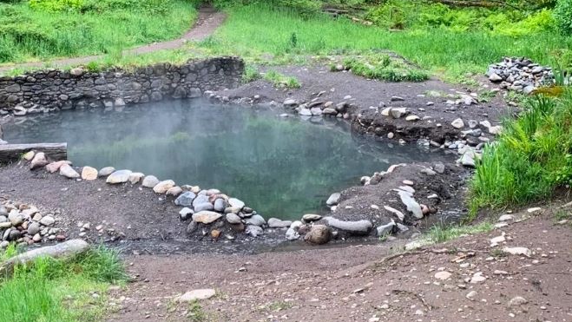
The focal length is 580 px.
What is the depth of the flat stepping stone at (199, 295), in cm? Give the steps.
Endpoints: (176, 299), (216, 292)
Real size ~ 29.5 cm
Size in the image = sqrt((216 - 176)**2 + (299 - 292)**2) = 41 px
Depth = focal length * real size / size in the image = 580 * 29.5 / 41 = 417.3 cm
